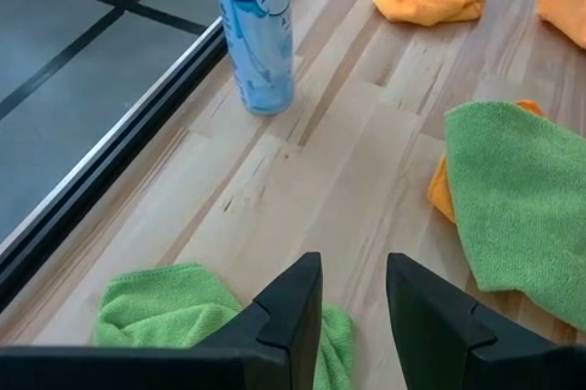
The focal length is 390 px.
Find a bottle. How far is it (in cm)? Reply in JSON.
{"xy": [255, 6], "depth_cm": 29.4}
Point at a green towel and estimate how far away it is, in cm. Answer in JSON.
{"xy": [553, 208], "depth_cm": 28.8}
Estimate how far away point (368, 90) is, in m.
0.42
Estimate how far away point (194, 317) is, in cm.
26.9
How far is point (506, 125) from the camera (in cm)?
30.4
